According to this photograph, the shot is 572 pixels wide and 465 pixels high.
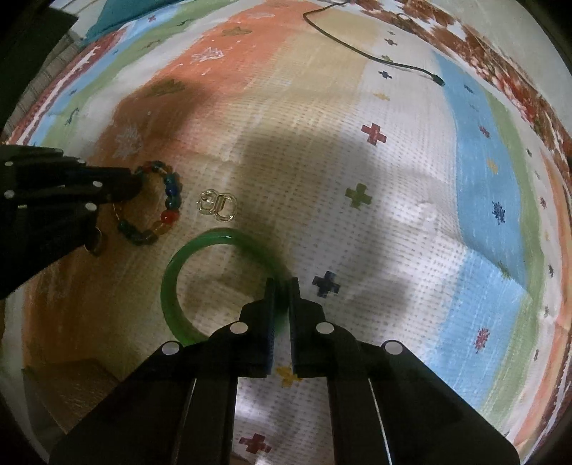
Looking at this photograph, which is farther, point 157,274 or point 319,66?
point 319,66

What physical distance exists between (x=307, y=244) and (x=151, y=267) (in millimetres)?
94

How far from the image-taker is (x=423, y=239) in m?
0.12

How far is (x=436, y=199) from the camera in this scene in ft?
0.41

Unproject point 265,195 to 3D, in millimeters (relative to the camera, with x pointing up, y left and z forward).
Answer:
(23, 12, 128)

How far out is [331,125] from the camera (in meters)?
0.14

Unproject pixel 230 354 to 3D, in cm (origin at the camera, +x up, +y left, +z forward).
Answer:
(-4.1, 1.9, 6.6)

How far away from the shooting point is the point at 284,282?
11.6 centimetres

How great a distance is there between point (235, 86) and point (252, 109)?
0.04 m

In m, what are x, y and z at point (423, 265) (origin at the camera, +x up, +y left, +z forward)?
(-0.019, -0.083, 0.112)

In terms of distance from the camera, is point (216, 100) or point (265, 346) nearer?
point (265, 346)

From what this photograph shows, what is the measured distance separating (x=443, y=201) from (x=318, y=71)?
157 millimetres

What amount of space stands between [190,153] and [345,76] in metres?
0.16

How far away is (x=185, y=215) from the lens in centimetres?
12.3

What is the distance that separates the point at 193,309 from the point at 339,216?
0.10 m

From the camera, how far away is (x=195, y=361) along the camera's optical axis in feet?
0.21

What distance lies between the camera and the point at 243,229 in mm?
123

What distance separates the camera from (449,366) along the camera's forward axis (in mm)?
98

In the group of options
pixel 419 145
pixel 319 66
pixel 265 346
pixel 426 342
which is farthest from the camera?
pixel 319 66

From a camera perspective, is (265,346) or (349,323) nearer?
(265,346)

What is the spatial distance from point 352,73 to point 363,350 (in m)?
0.22

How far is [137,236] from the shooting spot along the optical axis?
0.12m

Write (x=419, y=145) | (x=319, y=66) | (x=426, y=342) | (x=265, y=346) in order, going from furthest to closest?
1. (x=319, y=66)
2. (x=419, y=145)
3. (x=426, y=342)
4. (x=265, y=346)
